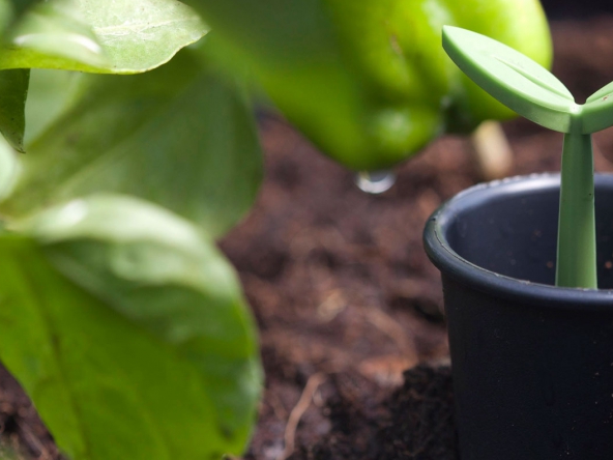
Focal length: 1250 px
closer one? the spot at pixel x=486, y=20 / the pot rim at x=579, y=294
pot rim at x=579, y=294
Estimate the camera's range to the green plastic sprout at x=574, y=122. (in millimetres)
266
Compute the depth of the spot at pixel x=30, y=305 in camera coordinates. (in millimetres)
233
